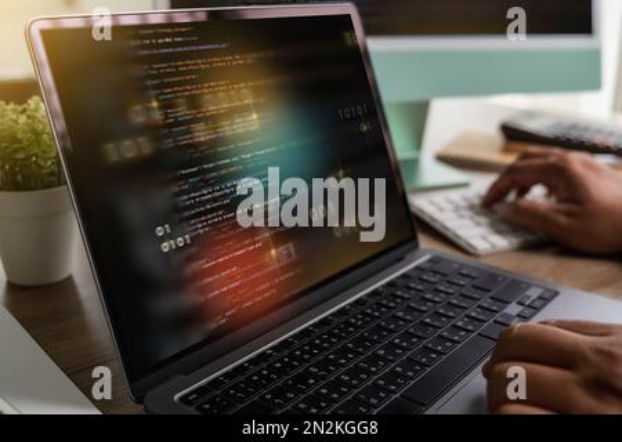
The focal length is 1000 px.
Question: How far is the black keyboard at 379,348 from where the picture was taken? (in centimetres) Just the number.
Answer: 68.0

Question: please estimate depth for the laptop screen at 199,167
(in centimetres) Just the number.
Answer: 68.0

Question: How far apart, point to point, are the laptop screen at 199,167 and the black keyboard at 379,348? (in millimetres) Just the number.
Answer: 173

